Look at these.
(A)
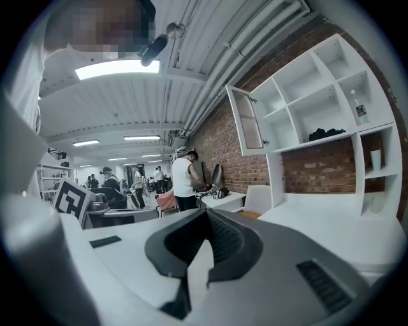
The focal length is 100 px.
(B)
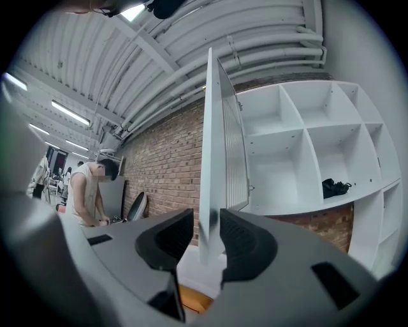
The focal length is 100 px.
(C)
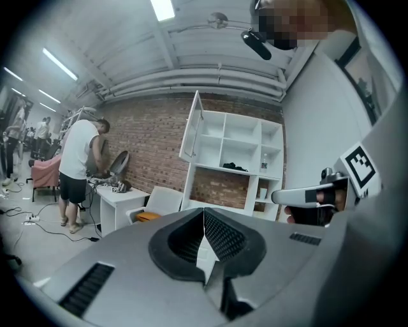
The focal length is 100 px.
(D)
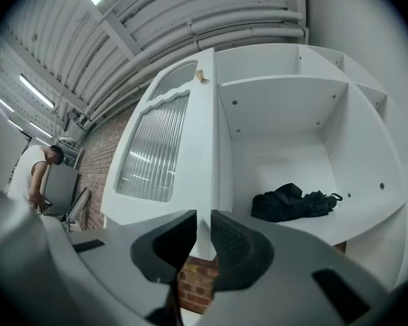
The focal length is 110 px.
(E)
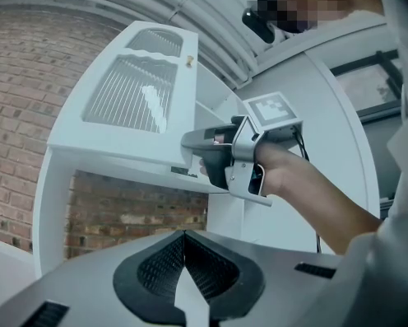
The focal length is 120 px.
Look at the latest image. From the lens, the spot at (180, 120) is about 25 cm away.
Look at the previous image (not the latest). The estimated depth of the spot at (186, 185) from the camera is 14 cm.
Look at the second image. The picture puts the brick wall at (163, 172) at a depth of 107 cm.
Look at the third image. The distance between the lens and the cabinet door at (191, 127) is 80 cm.
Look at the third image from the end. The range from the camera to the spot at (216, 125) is 126 cm.
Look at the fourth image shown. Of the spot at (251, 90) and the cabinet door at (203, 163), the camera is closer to the cabinet door at (203, 163).
